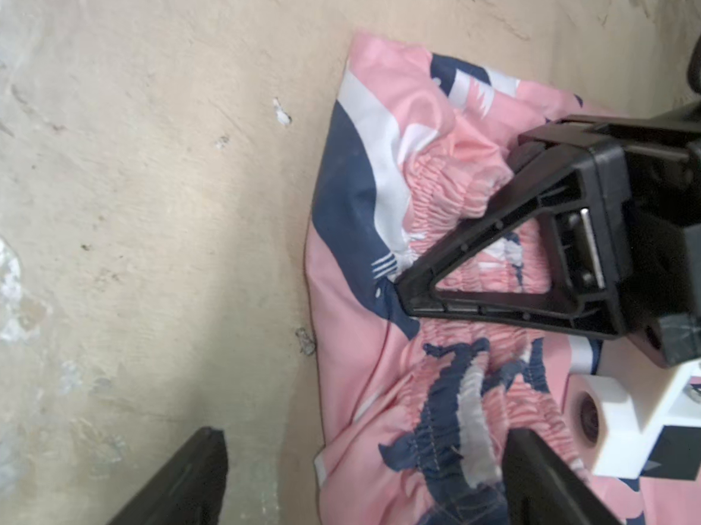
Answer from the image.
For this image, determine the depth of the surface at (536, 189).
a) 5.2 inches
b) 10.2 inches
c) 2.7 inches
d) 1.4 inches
a
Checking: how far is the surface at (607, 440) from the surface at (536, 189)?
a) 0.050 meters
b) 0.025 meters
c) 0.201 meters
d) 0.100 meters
d
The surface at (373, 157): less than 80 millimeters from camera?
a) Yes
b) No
b
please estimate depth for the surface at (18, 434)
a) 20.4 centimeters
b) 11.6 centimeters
b
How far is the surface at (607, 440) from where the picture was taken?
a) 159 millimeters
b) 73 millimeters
a
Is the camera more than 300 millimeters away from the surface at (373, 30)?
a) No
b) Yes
a
